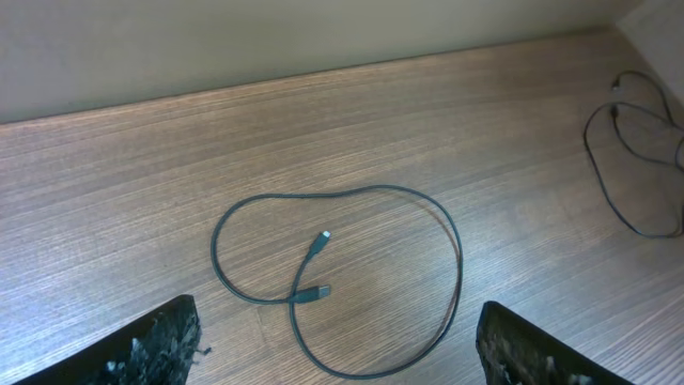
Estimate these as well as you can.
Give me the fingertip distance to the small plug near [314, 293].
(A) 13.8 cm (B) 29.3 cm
B

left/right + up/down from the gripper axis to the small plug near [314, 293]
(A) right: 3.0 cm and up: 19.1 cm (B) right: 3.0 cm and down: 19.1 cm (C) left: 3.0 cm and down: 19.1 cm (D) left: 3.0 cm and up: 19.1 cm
C

